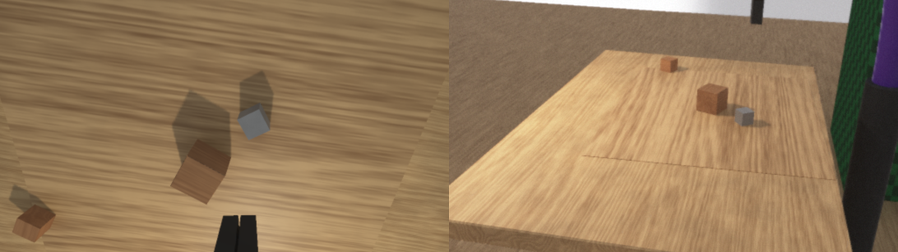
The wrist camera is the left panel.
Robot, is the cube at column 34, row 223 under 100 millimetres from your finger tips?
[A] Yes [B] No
B
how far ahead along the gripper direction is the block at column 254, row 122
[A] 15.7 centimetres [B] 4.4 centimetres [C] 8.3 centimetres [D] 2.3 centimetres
A
